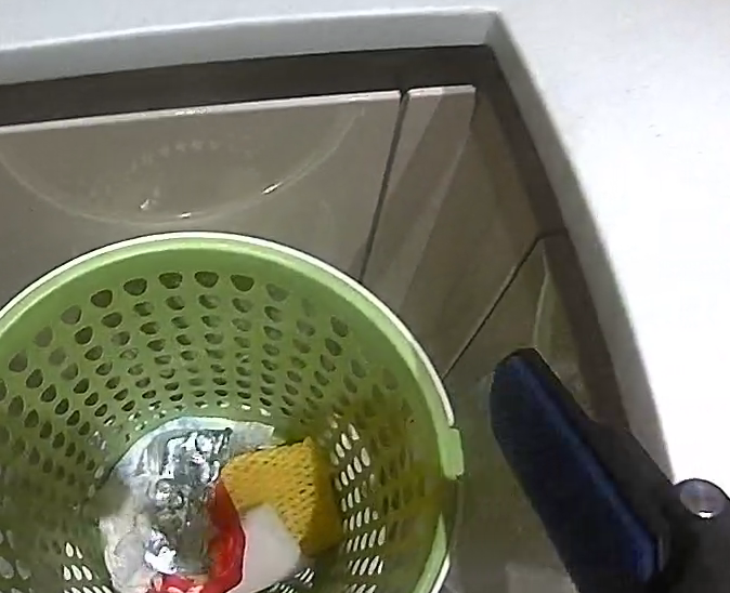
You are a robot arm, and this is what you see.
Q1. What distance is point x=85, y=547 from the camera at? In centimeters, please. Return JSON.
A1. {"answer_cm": 47.6}

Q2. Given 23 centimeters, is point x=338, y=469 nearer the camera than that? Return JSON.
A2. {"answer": false}

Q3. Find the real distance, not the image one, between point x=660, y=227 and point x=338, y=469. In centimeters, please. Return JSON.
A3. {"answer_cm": 36.8}

